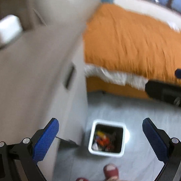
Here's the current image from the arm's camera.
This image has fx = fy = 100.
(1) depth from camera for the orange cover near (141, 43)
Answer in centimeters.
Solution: 71.9
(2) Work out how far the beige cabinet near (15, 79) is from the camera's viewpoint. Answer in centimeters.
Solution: 16.5
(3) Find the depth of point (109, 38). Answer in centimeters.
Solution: 71.0
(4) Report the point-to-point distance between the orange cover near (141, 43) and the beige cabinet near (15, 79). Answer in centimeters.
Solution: 87.8
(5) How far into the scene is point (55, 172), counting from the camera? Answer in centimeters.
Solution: 63.8
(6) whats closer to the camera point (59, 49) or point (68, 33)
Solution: point (59, 49)
